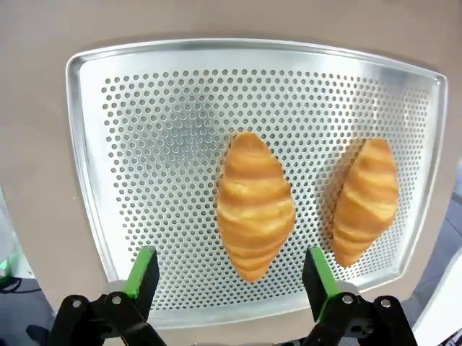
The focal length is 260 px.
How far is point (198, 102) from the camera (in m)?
0.206
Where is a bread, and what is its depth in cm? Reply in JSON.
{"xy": [366, 207], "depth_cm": 22.2}
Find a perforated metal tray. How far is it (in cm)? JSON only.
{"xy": [157, 108], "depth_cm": 20.4}
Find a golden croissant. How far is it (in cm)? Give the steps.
Location: (255, 208)
Edge pixels: (216, 207), (294, 207)
Size in the image = 294 - 216 = 78 px
Physical size: about 6.5 cm
Depth = focal length * physical size / size in the image = 260 * 6.5 / 78 = 21.7 cm
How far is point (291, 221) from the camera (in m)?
0.216
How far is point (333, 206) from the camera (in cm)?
26.5
